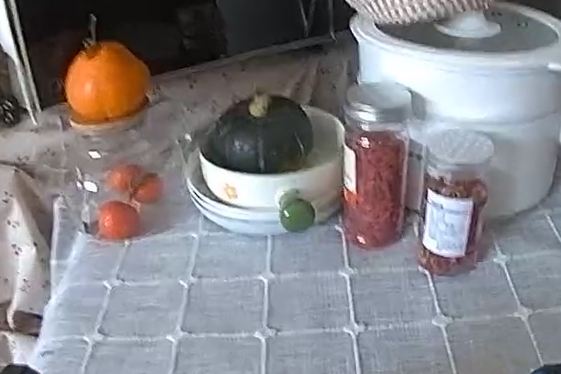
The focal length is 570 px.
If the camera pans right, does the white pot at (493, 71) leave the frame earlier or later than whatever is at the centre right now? later
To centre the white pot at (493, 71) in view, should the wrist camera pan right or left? right
